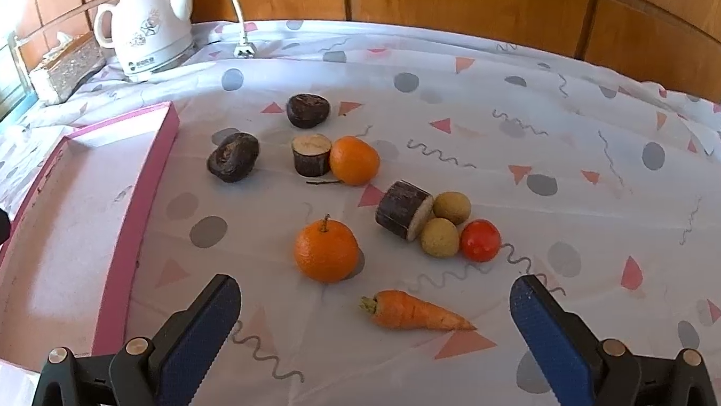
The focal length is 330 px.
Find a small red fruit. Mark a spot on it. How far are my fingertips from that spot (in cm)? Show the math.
Where the fingertips would meet: at (377, 269), depth ≈ 12.9 cm
Small red fruit: at (481, 240), depth ≈ 20.2 cm
Forward = object depth - fingertip depth = 20.2 - 12.9 = 7.3 cm
Right of the fingertips ≈ 6.8 cm
Down from the fingertips ≈ 0.3 cm
Straight-line distance = √(forward² + right² + down²) = √(7.3² + 6.8² + 0.3²) = 10.0 cm
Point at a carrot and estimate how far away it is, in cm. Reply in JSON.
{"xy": [416, 312], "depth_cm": 17.0}
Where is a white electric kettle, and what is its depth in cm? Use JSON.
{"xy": [147, 31], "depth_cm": 39.4}
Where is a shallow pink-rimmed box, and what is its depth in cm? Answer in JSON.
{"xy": [131, 234], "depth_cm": 19.1}
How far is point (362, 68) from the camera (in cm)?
38.7
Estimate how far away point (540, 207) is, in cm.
24.7
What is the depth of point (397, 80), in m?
0.38
